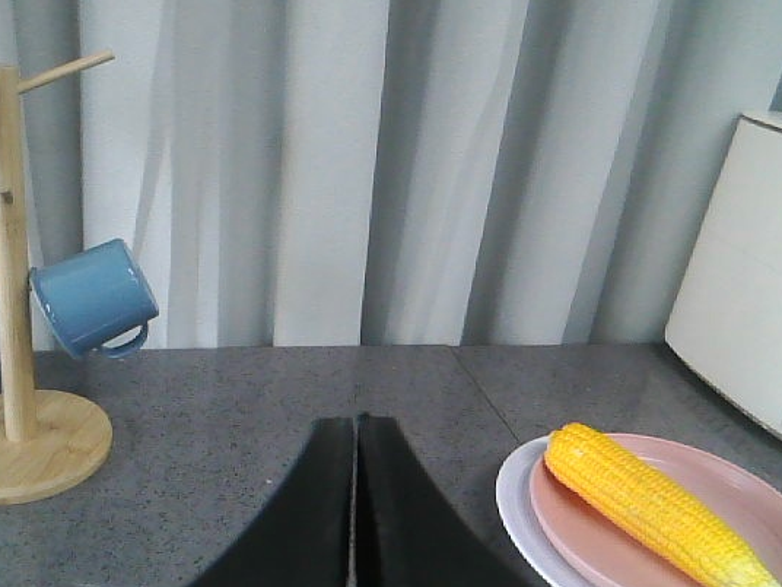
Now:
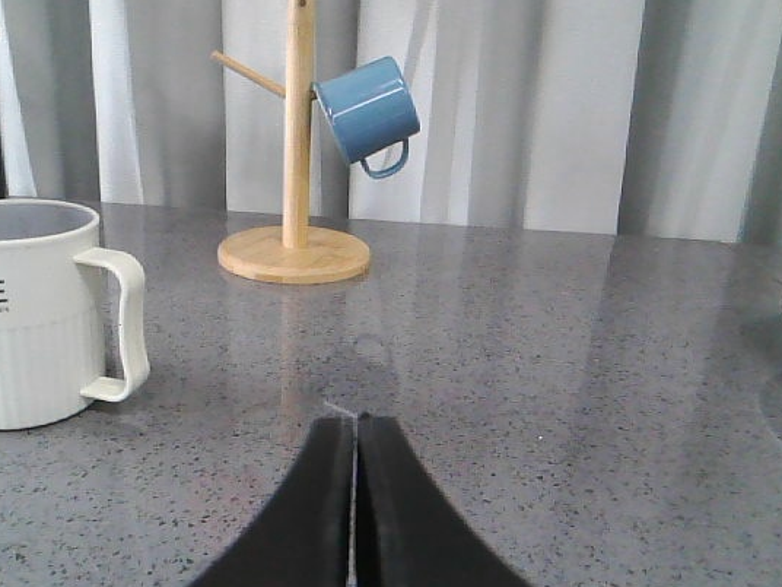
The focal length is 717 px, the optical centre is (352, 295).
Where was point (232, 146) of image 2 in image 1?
out of view
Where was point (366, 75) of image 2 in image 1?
[89, 265]
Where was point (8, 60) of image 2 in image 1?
out of view
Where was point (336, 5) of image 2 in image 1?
[53, 124]
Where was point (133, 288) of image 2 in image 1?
out of view
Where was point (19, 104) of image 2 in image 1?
out of view
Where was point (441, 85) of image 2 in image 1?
[180, 220]
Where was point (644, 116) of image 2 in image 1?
[380, 238]
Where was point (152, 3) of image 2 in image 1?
out of view
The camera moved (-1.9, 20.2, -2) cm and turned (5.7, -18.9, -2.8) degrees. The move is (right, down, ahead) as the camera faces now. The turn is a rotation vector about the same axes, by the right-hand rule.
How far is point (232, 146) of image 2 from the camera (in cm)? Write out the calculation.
Match in image 1: out of view, so can't triangulate
Depth by eye ≈ 75.4 cm
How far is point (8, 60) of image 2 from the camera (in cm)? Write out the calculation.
Match in image 1: out of view, so can't triangulate
Depth by eye ≈ 71.7 cm
